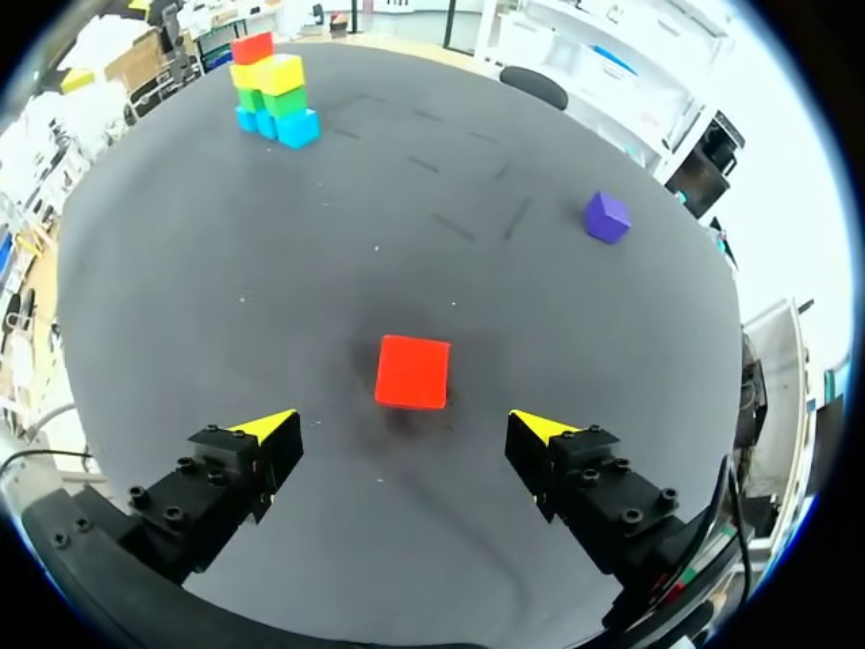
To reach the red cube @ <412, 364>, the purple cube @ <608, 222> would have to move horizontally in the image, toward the left.
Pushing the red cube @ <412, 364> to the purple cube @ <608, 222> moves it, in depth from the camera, farther
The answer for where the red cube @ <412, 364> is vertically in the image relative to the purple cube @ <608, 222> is down.
